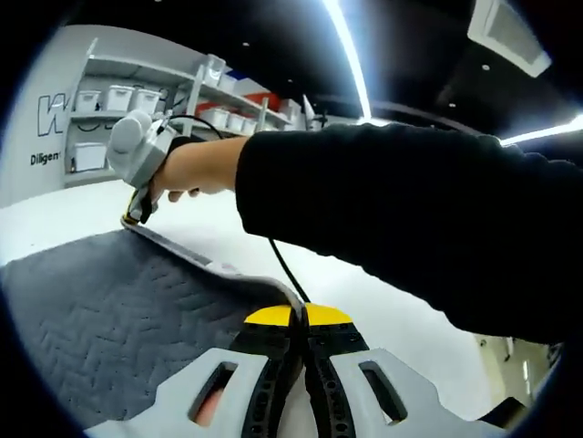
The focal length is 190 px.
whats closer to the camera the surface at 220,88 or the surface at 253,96 The surface at 220,88.
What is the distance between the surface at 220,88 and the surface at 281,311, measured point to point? 2.8 metres.
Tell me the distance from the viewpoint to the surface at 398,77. 2.5 metres.
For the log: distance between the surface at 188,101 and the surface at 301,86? 2.5 metres.
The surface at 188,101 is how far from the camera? 2.2 metres.
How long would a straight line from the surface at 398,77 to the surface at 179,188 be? 4.0 metres.
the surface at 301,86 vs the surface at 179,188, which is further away The surface at 301,86.
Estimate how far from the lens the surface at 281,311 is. 0.1 metres.
